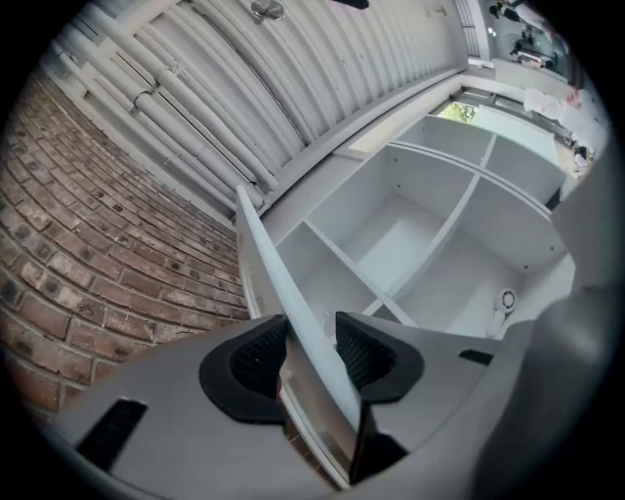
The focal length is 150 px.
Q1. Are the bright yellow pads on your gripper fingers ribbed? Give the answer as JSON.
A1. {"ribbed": true, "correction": "The pads are black, not bright yellow."}

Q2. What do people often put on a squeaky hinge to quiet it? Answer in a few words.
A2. A little oil

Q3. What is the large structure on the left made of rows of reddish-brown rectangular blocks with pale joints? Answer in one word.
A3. Wall

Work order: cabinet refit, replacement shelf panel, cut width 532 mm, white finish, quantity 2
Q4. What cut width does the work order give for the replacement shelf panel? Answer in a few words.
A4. 532 mm

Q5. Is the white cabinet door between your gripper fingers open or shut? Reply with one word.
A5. Open

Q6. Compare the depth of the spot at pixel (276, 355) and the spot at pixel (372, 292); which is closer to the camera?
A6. Going with the spot at pixel (276, 355).

